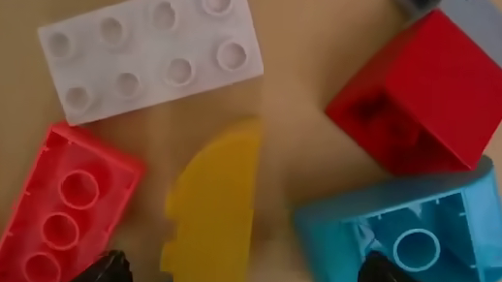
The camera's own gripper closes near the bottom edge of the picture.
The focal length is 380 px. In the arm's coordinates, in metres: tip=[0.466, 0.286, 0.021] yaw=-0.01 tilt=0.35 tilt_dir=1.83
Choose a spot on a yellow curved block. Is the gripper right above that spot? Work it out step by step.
Yellow curved block: pixel (218, 230)
Where the gripper would land: (245, 258)
Gap right in the picture ≈ -0.007 m
Gap up in the picture ≈ 0.008 m
Picture right, in the arm's axes = (cos(yaw), sin(yaw)) = (cos(-0.01), sin(-0.01)) = (1.000, -0.010)
Picture up, in the arm's axes = (-sin(yaw), cos(yaw)) = (0.010, 1.000)
Move = gap right * picture right + gap up * picture up = -0.007 * (1.000, -0.010) + 0.008 * (0.010, 1.000) = (-0.007, 0.008) m
New position = tip + move = (0.466, 0.286) + (-0.007, 0.008) = (0.459, 0.294) m
Length of the move = sqrt((-0.007)^2 + 0.008^2) = 0.011 m
Lined up (within 0.02 m)? 0.011 < 0.02, so yes
